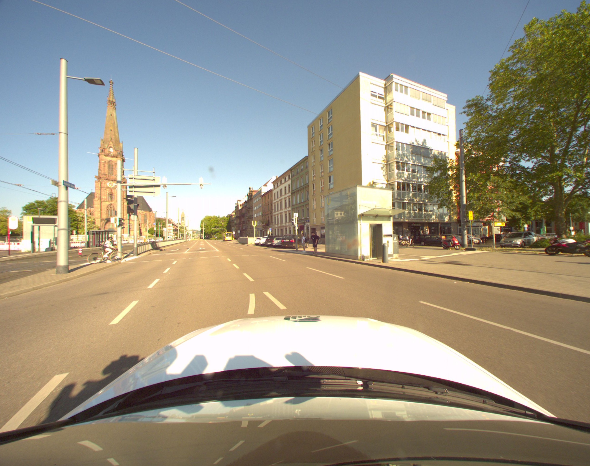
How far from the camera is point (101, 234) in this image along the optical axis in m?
38.2

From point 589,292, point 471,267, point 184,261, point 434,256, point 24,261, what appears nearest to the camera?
point 589,292

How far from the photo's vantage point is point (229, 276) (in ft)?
27.2

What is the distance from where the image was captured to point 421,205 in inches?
1321

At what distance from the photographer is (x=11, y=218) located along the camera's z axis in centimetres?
1977

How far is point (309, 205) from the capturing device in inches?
1701

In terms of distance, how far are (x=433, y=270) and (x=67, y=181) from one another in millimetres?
15529

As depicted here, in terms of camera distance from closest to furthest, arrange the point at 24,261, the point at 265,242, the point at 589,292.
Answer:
the point at 589,292 → the point at 24,261 → the point at 265,242

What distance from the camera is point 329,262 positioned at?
12.2 m

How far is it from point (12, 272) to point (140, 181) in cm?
823

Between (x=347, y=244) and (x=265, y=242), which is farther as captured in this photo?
(x=265, y=242)

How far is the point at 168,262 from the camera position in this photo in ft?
44.0

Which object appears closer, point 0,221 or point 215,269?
point 215,269

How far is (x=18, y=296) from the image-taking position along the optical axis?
6.16 meters

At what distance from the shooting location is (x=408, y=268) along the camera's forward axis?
9.26 metres

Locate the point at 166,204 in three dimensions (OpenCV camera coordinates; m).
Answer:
(-22.09, -4.49, 36.92)

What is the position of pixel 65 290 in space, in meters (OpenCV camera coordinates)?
(-7.08, 1.77, 6.69)

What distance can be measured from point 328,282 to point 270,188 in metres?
73.4

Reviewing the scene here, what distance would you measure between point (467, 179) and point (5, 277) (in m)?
33.0

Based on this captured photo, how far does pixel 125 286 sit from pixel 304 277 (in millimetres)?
5840

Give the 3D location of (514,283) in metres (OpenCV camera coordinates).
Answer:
(6.14, 1.46, 6.30)

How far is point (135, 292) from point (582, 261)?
1833 centimetres

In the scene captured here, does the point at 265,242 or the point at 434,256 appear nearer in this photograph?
the point at 434,256
